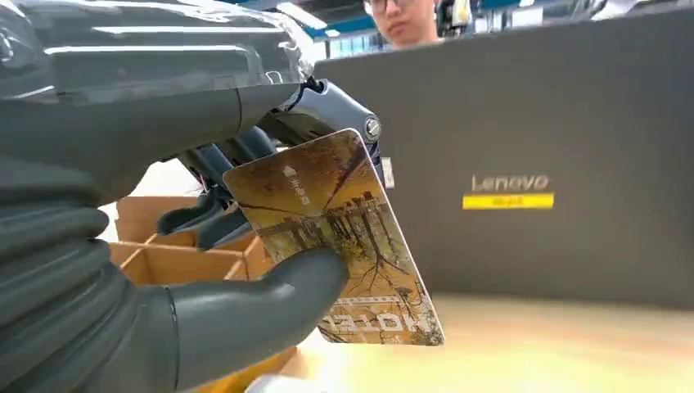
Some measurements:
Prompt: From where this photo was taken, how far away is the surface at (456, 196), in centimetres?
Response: 34.0 centimetres.

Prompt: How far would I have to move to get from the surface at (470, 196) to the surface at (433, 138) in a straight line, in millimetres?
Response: 68 millimetres.

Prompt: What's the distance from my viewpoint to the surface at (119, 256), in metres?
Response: 0.303 metres.

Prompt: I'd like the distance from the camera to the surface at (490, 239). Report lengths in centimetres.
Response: 35.6 centimetres.

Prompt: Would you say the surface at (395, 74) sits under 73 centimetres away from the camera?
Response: Yes.

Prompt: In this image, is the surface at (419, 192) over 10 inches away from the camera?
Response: Yes.

